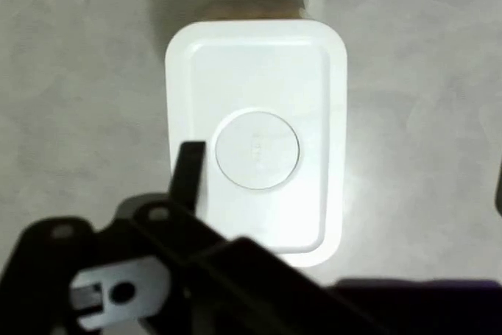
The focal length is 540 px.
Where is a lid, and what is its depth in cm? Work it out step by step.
Position in the image: (256, 76)
Endpoints: (168, 135), (346, 135)
Size in the image = 346 - 168 = 178 px
Real size ≈ 10.6 cm
Distance from the camera = focal length × real size / size in the image = 540 × 10.6 / 178 = 32.2 cm
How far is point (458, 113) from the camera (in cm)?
48.9
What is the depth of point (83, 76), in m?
0.48
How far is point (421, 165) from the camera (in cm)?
50.4
